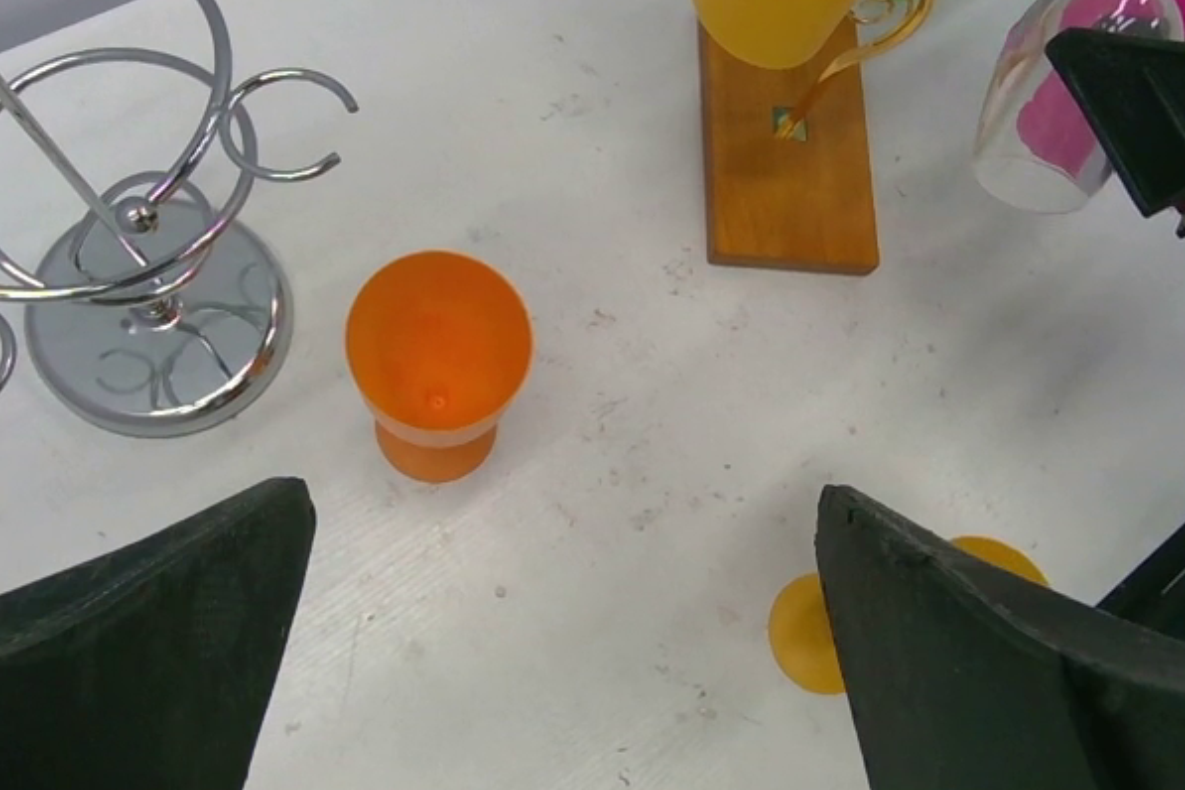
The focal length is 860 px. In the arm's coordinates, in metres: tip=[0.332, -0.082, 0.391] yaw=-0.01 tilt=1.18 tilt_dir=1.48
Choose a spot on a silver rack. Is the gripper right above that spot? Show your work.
Silver rack: at (183, 332)
Spot straight below the gripper: (465, 606)
Gap right in the picture ≈ -0.173 m
Gap up in the picture ≈ 0.153 m
Picture right, in the arm's axes = (cos(yaw), sin(yaw)) = (cos(-0.01), sin(-0.01)) = (1.000, -0.010)
Picture up, in the arm's axes = (-sin(yaw), cos(yaw)) = (0.010, 1.000)
Move = gap right × picture right + gap up × picture up = -0.173 × (1.000, -0.010) + 0.153 × (0.010, 1.000) = (-0.171, 0.155) m
Target = tip + move = (0.332, -0.082) + (-0.171, 0.155) = (0.161, 0.073) m
Distance to move = √((-0.171)² + 0.155²) = 0.231 m
Lined up (within 0.02 m)? 0.231 ≥ 0.02, so no
